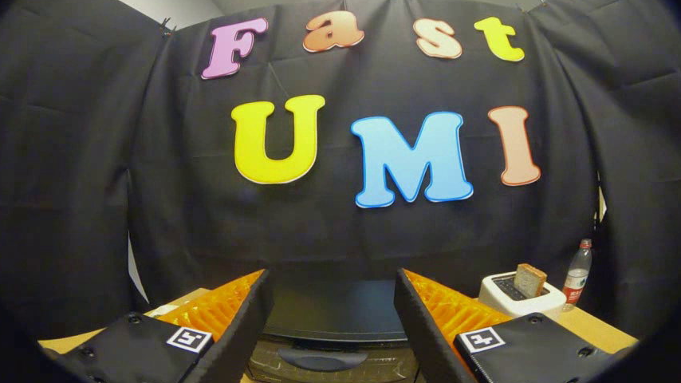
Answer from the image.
The photo places the black toaster oven @ (333, 337) at a depth of 287 millimeters.
The range from the camera to pixel (405, 17) is 808 millimeters.
Pixel (520, 131) appears at a camera distance of 717 millimeters.
Pixel (478, 225) lies at roughly 706 millimeters from the camera.
Between pixel (501, 259) and pixel (220, 145), the one lying at greater depth is pixel (220, 145).
The estimated depth of pixel (258, 197) from the camera is 776 millimeters.
Measured in 3D, the distance from the black toaster oven @ (333, 337) to pixel (501, 259) is 654 millimeters.
